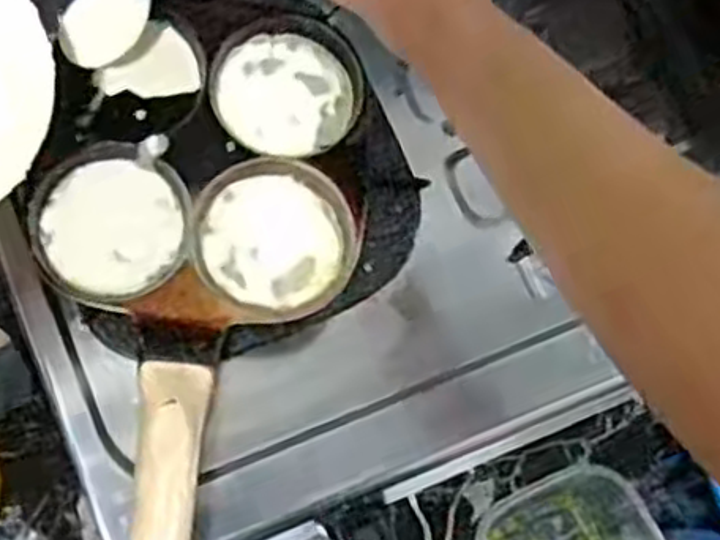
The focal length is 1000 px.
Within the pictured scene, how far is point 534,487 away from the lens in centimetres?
70.1

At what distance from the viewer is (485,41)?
0.41 metres

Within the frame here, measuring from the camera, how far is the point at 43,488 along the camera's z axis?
0.65m

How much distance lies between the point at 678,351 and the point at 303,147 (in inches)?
10.08

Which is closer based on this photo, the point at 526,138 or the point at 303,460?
the point at 526,138

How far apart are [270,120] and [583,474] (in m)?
0.33

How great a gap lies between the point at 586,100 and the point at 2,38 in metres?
0.28

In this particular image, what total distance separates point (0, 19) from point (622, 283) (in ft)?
1.04

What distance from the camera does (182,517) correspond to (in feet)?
1.56

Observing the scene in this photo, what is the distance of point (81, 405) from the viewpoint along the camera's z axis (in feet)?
1.82

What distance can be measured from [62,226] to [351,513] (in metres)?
0.24

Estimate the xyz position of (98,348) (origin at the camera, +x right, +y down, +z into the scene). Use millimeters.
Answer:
(-149, 45, 553)

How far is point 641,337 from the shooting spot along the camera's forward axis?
402 millimetres

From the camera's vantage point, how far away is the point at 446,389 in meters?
0.60

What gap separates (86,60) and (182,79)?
0.209ft

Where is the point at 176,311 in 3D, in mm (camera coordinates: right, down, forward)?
(-98, 22, 521)

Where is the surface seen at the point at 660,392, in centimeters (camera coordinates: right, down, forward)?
(11.4, 4.7, 40.3)

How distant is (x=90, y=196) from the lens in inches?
21.55

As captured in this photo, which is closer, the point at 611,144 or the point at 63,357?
the point at 611,144

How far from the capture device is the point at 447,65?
16.76 inches

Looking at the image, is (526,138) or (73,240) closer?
(526,138)
